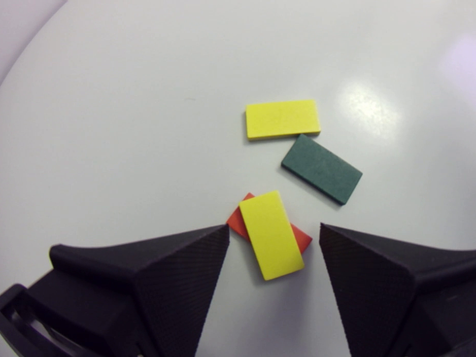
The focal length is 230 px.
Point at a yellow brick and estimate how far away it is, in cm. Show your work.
Location: (272, 242)
Endpoints: (250, 242), (291, 228)
Span in pixels = sqrt((291 - 250)**2 + (242 - 228)**2) = 43 px
Physical span ~ 2.1 cm
Depth = focal length * physical span / span in pixels = 230 * 2.1 / 43 = 11.2 cm
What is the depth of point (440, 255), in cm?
5.7
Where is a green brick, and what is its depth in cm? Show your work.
Location: (322, 169)
Endpoints: (290, 148), (353, 190)
Span in pixels = sqrt((353 - 290)**2 + (190 - 148)**2) = 76 px
Physical span ~ 4.2 cm
Depth = focal length * physical span / span in pixels = 230 * 4.2 / 76 = 12.7 cm
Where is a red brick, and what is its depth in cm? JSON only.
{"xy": [237, 222], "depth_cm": 11.9}
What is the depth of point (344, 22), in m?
0.158
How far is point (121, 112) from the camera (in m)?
0.141
